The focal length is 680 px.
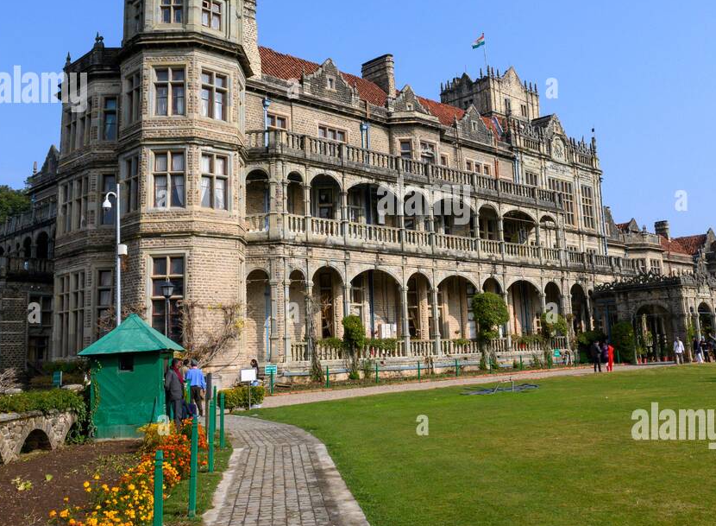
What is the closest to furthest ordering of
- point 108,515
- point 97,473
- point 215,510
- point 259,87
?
point 108,515 < point 215,510 < point 97,473 < point 259,87

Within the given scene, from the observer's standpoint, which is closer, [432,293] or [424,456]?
[424,456]

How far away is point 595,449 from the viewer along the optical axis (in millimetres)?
11175

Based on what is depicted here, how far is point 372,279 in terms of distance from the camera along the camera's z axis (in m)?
37.0

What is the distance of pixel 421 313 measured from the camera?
1542 inches

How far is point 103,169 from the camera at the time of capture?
31.6 meters

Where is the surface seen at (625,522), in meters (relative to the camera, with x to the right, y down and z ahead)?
(2.71, 2.63, 6.74)

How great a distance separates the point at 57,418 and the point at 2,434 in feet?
6.50

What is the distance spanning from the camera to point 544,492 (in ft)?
27.5

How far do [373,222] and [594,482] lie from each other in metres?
30.0

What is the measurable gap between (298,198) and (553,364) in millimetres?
19543

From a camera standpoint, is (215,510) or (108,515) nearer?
(108,515)

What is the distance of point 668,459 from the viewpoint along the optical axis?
990cm

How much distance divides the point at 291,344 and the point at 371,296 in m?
6.90

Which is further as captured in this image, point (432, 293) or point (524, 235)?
point (524, 235)

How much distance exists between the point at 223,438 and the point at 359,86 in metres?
31.0

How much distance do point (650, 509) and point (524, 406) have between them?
11.8 meters

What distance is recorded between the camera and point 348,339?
32.5 m

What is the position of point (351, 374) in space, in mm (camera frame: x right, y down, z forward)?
(-247, 5115, 31740)

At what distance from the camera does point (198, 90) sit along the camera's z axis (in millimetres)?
29449

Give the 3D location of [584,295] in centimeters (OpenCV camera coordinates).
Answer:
(1680, 244, 4923)

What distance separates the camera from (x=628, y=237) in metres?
66.6

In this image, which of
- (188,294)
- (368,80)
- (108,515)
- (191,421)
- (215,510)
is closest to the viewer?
(108,515)
